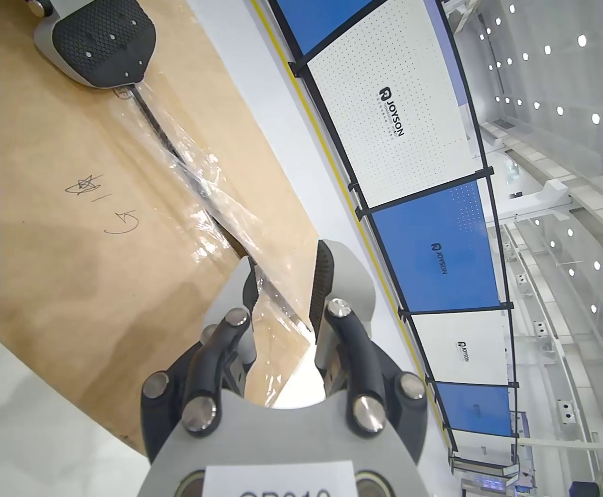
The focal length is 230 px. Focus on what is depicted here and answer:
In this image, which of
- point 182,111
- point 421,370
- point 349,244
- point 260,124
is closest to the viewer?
point 182,111

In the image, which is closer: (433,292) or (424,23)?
(424,23)

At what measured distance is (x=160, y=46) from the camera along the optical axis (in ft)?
1.172

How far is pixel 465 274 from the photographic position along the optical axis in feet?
7.800

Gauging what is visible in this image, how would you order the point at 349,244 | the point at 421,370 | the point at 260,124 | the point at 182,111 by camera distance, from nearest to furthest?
the point at 182,111 < the point at 260,124 < the point at 349,244 < the point at 421,370

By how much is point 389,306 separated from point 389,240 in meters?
0.765

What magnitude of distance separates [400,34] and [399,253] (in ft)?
6.594

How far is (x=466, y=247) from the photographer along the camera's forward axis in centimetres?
223.9

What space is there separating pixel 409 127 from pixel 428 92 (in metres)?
0.291

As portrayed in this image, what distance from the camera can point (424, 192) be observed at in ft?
7.086

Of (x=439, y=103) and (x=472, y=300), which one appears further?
(x=472, y=300)

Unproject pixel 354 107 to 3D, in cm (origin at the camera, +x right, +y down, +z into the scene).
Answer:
(54.1, -124.7, 204.0)

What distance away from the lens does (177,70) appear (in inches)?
14.74

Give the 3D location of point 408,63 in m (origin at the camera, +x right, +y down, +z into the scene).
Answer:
(0.887, -1.421, 1.699)

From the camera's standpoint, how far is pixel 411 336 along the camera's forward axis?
298.0cm

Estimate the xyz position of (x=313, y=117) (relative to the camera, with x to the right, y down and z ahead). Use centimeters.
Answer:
(16.9, -119.9, 213.4)

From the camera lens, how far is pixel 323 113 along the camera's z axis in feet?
7.150

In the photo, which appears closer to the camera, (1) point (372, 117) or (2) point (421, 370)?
(1) point (372, 117)

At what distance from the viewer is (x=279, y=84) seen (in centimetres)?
177.8

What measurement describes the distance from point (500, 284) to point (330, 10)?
2.996 meters

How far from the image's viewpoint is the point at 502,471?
3617 mm

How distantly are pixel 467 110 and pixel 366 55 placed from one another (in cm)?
91.9

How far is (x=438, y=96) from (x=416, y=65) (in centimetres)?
29.4
